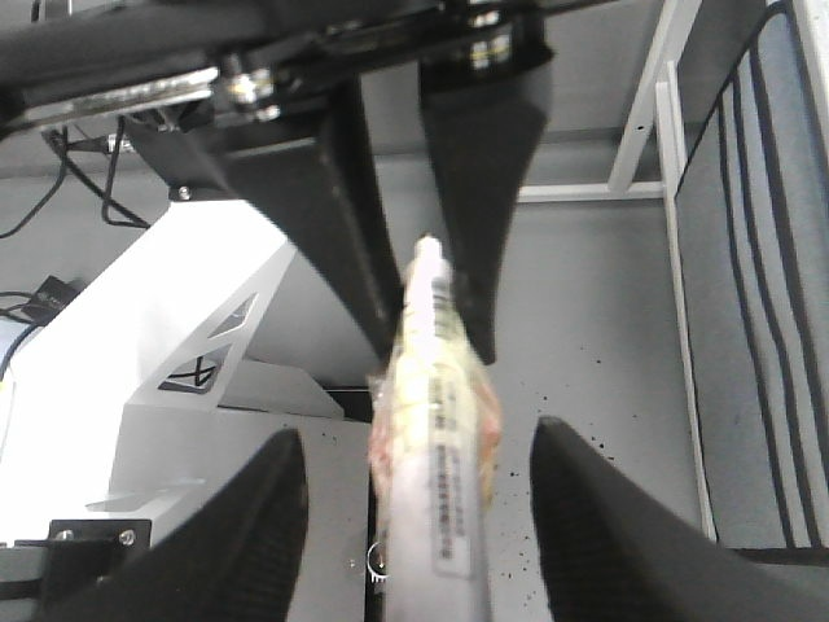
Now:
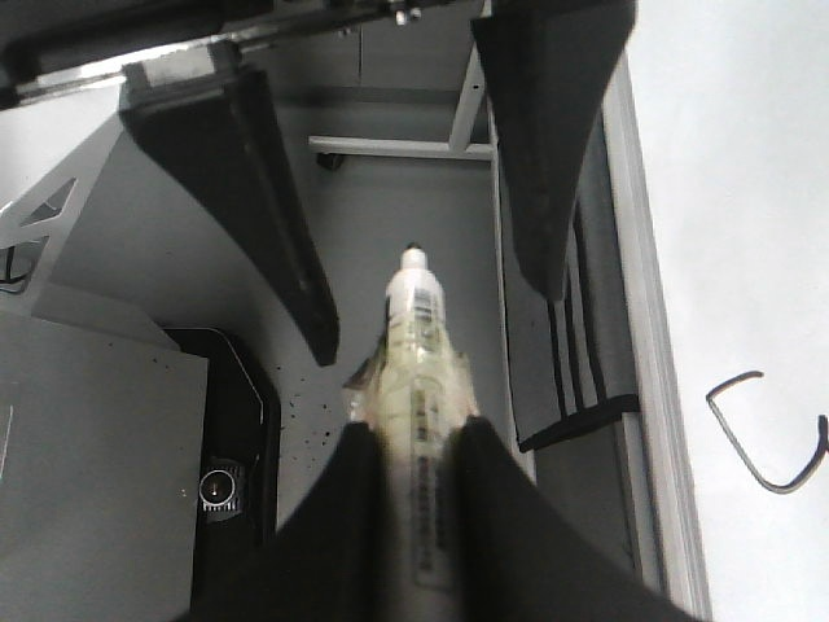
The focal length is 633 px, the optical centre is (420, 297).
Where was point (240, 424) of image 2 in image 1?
hidden
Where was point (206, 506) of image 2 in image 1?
[374, 577]
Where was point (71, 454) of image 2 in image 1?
hidden
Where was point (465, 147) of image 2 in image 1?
[627, 186]
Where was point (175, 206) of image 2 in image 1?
hidden
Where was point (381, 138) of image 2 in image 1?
[536, 182]
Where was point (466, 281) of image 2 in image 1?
[635, 333]
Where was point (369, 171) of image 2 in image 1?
[524, 218]
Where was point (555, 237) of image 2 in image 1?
moved
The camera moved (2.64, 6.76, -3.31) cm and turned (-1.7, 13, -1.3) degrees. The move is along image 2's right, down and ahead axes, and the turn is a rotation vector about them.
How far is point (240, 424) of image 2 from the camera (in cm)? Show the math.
Match in image 1: hidden, so can't triangulate
Depth ≈ 101.0 cm
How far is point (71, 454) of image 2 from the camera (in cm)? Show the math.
Match in image 1: hidden, so can't triangulate
Depth ≈ 61.1 cm
